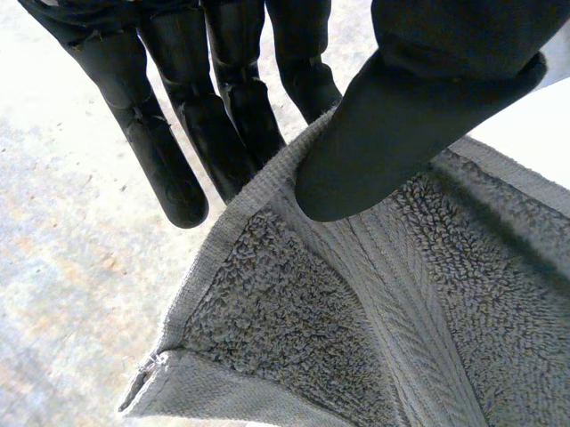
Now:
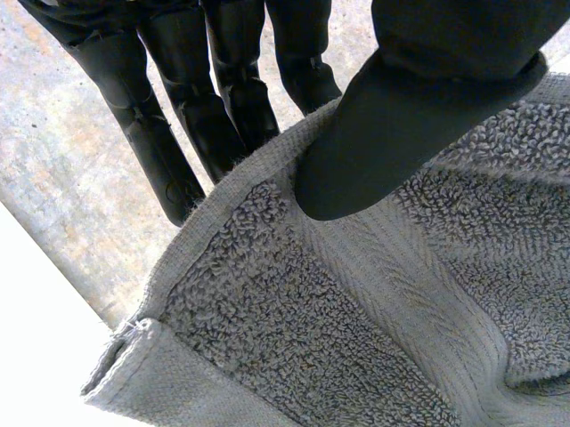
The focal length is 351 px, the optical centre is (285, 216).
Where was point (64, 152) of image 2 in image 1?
[29, 344]
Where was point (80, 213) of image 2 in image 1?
[56, 401]
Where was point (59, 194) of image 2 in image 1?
[29, 389]
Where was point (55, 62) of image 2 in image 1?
[8, 257]
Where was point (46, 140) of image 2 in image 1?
[8, 336]
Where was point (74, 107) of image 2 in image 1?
[34, 295]
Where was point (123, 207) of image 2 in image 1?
[102, 382]
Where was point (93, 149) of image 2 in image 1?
[61, 331]
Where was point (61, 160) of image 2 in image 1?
[27, 353]
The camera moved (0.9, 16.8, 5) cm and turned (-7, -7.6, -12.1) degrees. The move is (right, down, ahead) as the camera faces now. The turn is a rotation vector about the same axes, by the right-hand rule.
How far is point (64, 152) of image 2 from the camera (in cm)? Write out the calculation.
Same point in image 1: (29, 344)
Lens distortion: small
Corrected for the turn = (29, 344) rotated by (7, 7.6, 12.1) degrees = (85, 244)
Parallax in y = 244 - 152 = 92 px
Pixels from centre = 244 - 216 = 28 px
Depth = (focal length × move down - pixels from centre × move ahead) / parallax = (351 × 16.8 - 28 × 5) / 92 = (5896.8 - 140) / 92 = 5756.8 / 92 = 62.6 cm
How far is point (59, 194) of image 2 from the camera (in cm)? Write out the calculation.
Same point in image 1: (29, 389)
Lens distortion: small
Corrected for the turn = (29, 389) rotated by (7, 7.6, 12.1) degrees = (81, 282)
Parallax in y = 282 - 194 = 88 px
Pixels from centre = 282 - 216 = 66 px
Depth = (focal length × move down - pixels from centre × move ahead) / parallax = (351 × 16.8 - 66 × 5) / 88 = (5896.8 - 330) / 88 = 5566.8 / 88 = 63.3 cm
